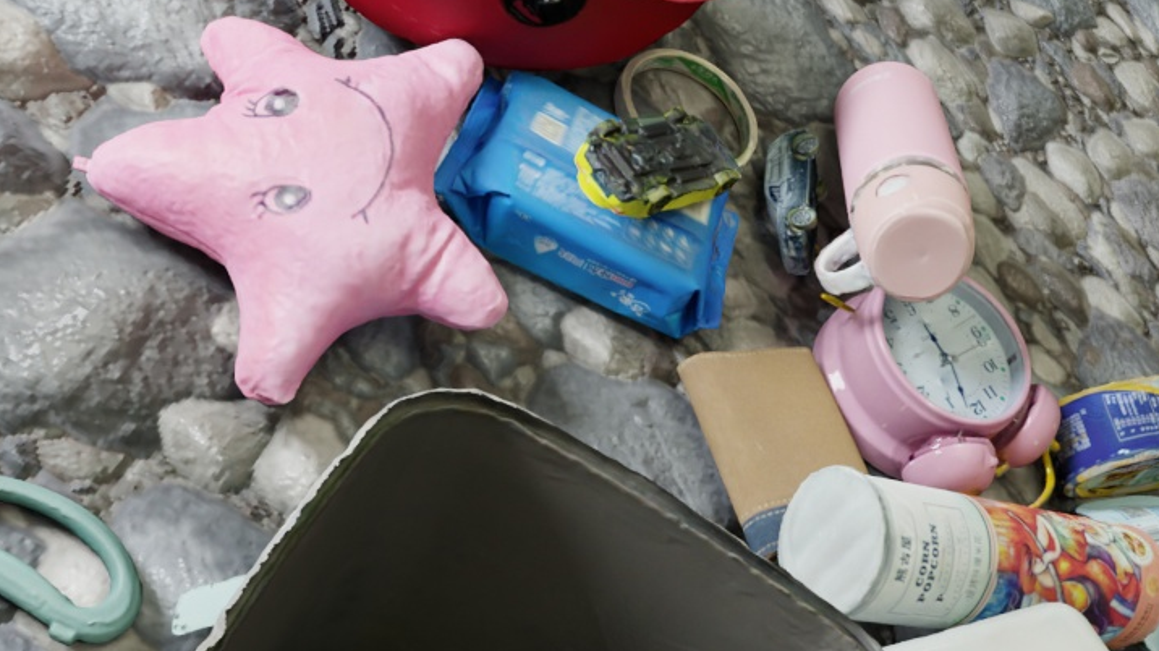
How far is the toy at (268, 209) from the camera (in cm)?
65.3
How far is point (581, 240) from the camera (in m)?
0.727
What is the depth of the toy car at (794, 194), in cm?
83.8
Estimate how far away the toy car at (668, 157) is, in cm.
72.7
